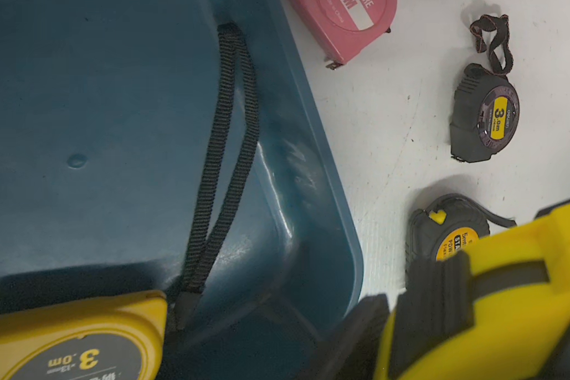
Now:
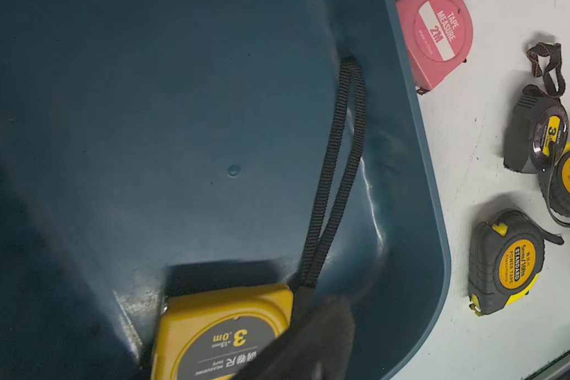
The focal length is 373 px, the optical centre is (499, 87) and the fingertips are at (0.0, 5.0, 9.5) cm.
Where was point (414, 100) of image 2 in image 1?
[298, 74]
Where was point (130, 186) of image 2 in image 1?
out of view
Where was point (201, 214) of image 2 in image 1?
[33, 215]
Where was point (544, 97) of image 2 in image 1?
[489, 76]
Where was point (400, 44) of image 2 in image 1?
[277, 6]
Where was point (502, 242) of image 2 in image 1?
[439, 231]
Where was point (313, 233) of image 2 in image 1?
[199, 230]
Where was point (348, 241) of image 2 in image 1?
[247, 236]
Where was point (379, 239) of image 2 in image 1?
[288, 233]
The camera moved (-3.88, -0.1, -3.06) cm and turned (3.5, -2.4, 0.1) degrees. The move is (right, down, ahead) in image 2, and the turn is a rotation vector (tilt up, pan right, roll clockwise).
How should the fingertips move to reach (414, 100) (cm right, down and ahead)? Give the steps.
Same point in image 1: (298, 74)
Lens distortion: small
Without the rotation = (298, 74) rotated by (-3.5, 2.4, -0.1) degrees = (318, 97)
Disparity in x = 318 - 414 = -96 px
Pixels from centre = 318 - 499 = -181 px
Depth = (focal length * move right - pixels from centre * move ahead) / disparity = (373 * (-3.88) - (-181) * (-3.06)) / (-96) = (-1447.24 - 553.86) / (-96) = -2001.1 / (-96) = 20.8 cm
Right of the camera = (x - centre x) * depth / focal length = (414 - 499) * 20.8 / 373 = -4.7 cm
Down from the camera = (y - centre y) * depth / focal length = (100 - 87) * 20.8 / 373 = 0.7 cm
Offset = (right, down, depth) - fingertips = (-4.7, 0.7, 20.8) - (0.0, 5.0, 9.5) = (-4.7, -4.3, 11.3) cm
Between the fingers? no
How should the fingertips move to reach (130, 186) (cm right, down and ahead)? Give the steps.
Same point in image 1: out of view, so can't triangulate
Depth ≈ 18.1 cm
Right of the camera ≈ -18.0 cm
Down from the camera ≈ 4.5 cm
Offset = (right, down, depth) - fingertips = (-18.0, 4.5, 18.1) - (0.0, 5.0, 9.5) = (-18.0, -0.5, 8.6) cm
Between the fingers? no
